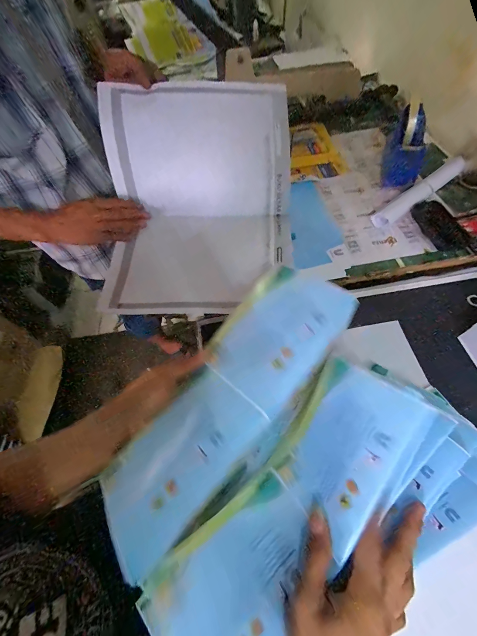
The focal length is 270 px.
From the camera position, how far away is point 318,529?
251 millimetres

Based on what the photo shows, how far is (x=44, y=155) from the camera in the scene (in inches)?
18.76

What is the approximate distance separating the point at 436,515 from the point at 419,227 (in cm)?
47.0

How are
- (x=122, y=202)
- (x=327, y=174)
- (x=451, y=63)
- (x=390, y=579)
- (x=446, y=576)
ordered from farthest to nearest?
(x=451, y=63) → (x=327, y=174) → (x=122, y=202) → (x=446, y=576) → (x=390, y=579)

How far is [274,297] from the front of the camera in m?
0.32

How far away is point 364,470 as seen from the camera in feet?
0.80

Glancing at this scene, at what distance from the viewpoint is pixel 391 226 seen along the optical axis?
526mm

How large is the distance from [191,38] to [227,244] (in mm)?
1665

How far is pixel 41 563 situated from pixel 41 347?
922 mm

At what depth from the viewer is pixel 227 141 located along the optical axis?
60.1cm

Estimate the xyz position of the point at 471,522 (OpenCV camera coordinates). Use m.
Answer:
(0.235, 0.207, 0.277)

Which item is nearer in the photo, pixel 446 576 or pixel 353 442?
pixel 353 442

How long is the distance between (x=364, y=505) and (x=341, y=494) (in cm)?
2.1

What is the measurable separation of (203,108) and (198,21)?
1.43m

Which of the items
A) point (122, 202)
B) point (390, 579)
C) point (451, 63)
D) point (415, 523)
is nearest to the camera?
point (390, 579)

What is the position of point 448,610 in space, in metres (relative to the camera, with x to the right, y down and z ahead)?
(0.233, 0.325, 0.305)

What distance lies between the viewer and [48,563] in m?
0.29

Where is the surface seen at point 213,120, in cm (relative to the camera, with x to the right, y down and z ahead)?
(-5.1, -40.3, 56.1)

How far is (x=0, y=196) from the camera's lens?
0.51 meters

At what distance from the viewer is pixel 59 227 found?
48.8cm

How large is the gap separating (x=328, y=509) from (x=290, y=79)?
3.138ft

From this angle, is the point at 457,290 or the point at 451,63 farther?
the point at 451,63
